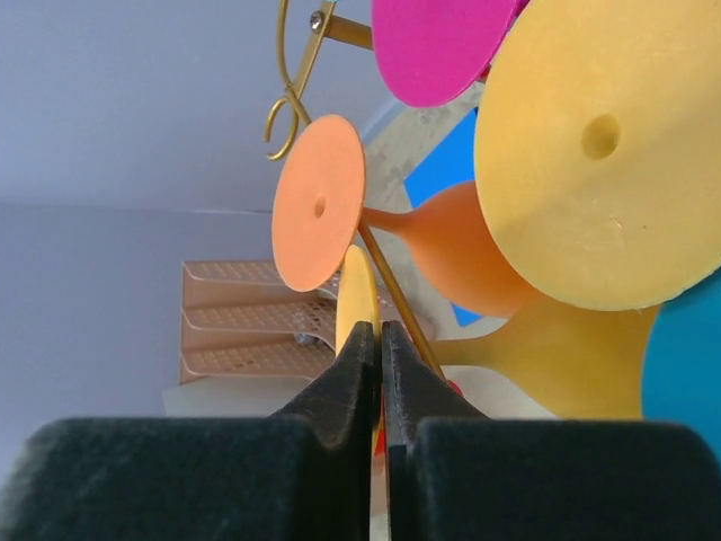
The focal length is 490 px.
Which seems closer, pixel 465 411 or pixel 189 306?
pixel 465 411

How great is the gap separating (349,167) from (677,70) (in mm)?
120

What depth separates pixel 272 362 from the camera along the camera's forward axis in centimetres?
85.9

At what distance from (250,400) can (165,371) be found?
8.00 inches

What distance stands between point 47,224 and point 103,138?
0.26 meters

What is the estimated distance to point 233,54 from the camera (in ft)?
2.00

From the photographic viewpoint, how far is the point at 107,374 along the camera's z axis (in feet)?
2.86

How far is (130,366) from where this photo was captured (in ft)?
2.93

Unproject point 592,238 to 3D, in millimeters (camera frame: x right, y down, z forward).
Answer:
(50, -7, 103)

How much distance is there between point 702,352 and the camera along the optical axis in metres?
0.09

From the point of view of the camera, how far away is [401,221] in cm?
23.8

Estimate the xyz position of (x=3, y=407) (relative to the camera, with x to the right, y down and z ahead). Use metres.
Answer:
(-0.562, 0.216, 0.789)

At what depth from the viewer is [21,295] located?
2.783 feet

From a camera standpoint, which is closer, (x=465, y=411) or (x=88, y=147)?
(x=465, y=411)

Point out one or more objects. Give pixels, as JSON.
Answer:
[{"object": "gold rail", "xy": [394, 295]}]

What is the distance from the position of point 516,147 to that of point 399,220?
11.9 centimetres

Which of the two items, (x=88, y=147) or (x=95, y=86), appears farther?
(x=88, y=147)

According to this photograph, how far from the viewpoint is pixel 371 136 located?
31.93 inches
